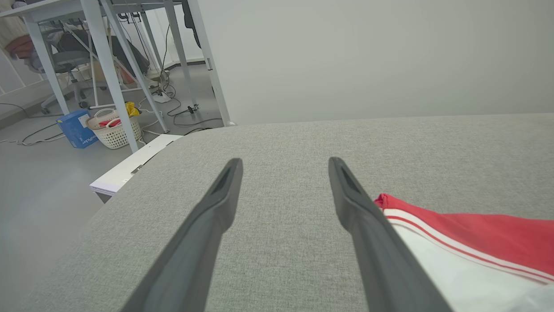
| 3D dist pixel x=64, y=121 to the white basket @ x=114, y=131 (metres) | 0.37 |
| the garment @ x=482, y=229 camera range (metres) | 0.18 |
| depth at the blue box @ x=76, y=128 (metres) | 1.32 |
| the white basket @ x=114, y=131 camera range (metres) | 1.22 |
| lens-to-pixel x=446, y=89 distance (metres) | 0.55 |
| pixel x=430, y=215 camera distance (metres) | 0.20 |
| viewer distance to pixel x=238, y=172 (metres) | 0.10 |
